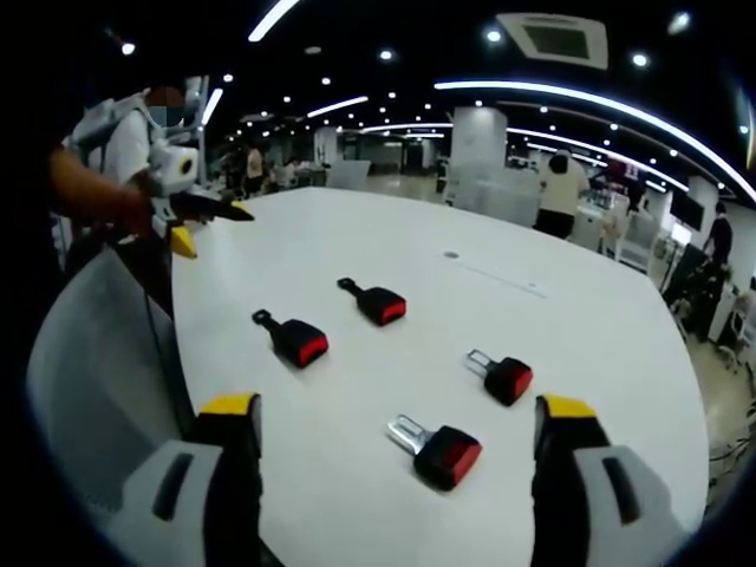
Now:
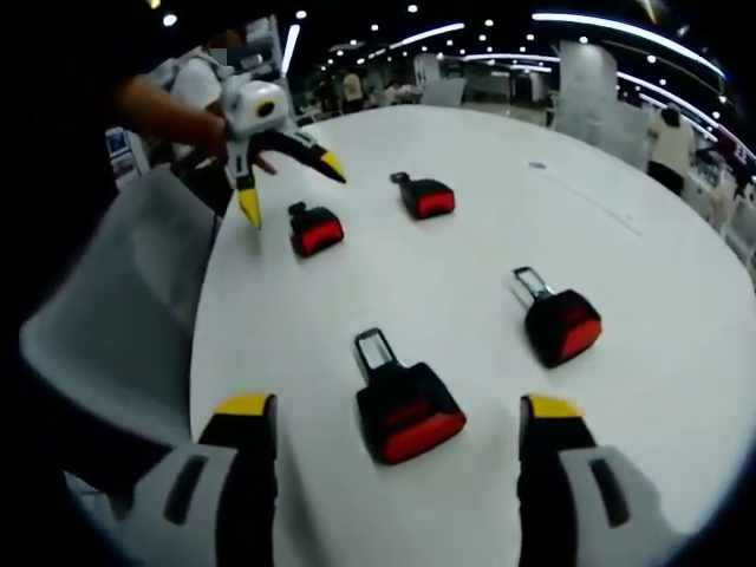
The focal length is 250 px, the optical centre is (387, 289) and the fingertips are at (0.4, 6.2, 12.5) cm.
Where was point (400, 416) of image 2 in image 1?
[451, 456]
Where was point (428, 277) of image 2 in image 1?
[407, 370]
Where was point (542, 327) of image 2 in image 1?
[498, 384]
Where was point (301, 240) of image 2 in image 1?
[297, 353]
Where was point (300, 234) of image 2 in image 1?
[294, 348]
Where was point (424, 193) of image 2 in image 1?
[384, 304]
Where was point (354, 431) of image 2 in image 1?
[415, 481]
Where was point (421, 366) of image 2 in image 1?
[445, 427]
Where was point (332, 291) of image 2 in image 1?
[339, 395]
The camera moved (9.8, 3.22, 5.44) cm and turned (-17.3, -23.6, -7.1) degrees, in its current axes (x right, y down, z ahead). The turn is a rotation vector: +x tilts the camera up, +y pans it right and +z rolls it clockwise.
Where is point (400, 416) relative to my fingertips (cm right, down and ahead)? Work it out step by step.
In image 1: (451, 456)
Lens distortion: large, but it has little effect on this depth
Without the rotation = (451, 456) rotated by (17.3, 23.6, 7.1) degrees = (541, 394)
Parallax in x = 541 - 400 = 141 px
Pixels from centre = 541 - 387 = 154 px
Depth = (focal length * move right - pixels from centre * move ahead) / parallax = (250 * 9.8 - 154 * 5.44) / 141 = (2450 - 837.76) / 141 = 1612.24 / 141 = 11.4 cm
Right of the camera ≈ 0.7 cm
Down from the camera ≈ 6.4 cm
Offset = (right, down, depth) - fingertips = (0.7, 6.4, 11.4) - (0.4, 6.2, 12.5) = (0.3, 0.2, -1.1) cm
Is that point where the fingertips would close? yes
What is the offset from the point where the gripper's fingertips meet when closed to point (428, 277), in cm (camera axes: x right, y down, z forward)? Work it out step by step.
In image 1: (407, 370)
Lens distortion: small
Without the rotation = (407, 370) rotated by (17.3, 23.6, 7.1) degrees = (510, 304)
Parallax in x = 510 - 428 = 82 px
Pixels from centre = 510 - 387 = 123 px
Depth = (focal length * move right - pixels from centre * move ahead) / parallax = (250 * 9.8 - 123 * 5.44) / 82 = (2450 - 669.12) / 82 = 1780.88 / 82 = 21.7 cm
Right of the camera = (x - centre x) * depth / focal length = (428 - 387) * 21.7 / 250 = 3.6 cm
Down from the camera = (y - centre y) * depth / focal length = (277 - 289) * 21.7 / 250 = -1.0 cm
Offset = (right, down, depth) - fingertips = (3.6, -1.0, 21.7) - (0.4, 6.2, 12.5) = (3.2, -7.2, 9.2) cm
Is that point where the fingertips would close? no
